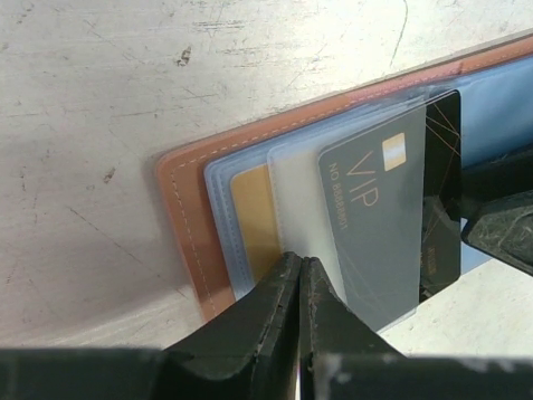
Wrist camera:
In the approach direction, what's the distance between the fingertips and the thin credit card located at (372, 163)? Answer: 28 millimetres.
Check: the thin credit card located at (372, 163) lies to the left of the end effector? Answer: No.
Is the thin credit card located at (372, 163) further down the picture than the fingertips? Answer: No.
